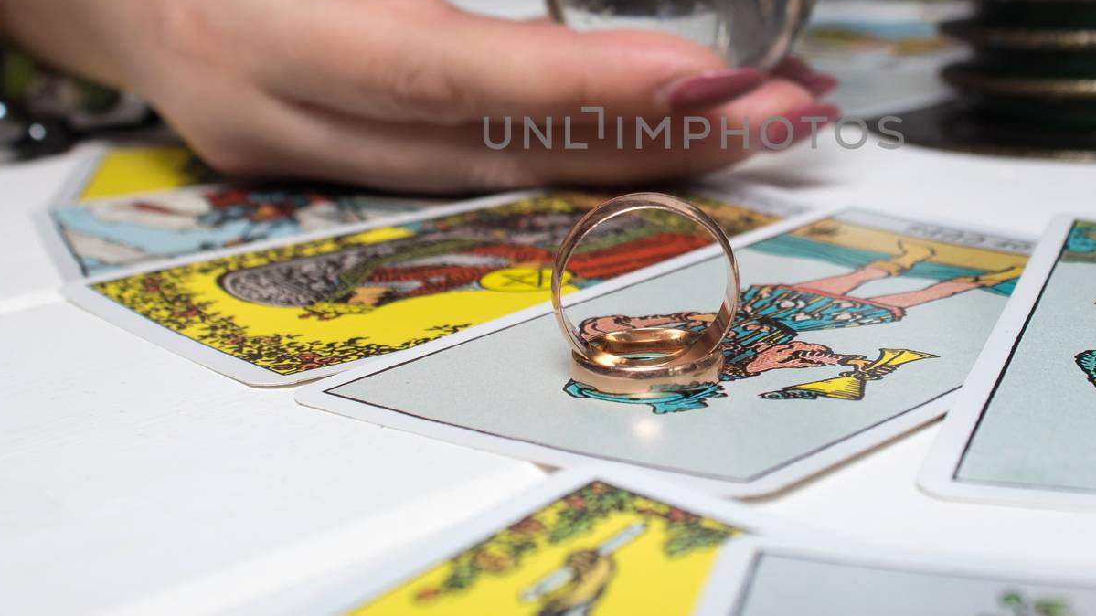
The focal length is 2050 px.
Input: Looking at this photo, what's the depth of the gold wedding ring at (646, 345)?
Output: roughly 9.9 in
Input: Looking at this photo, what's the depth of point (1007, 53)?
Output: roughly 14.2 in
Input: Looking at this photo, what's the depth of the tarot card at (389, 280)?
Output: roughly 11.3 in
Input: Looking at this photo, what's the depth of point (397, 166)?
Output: roughly 13.2 in
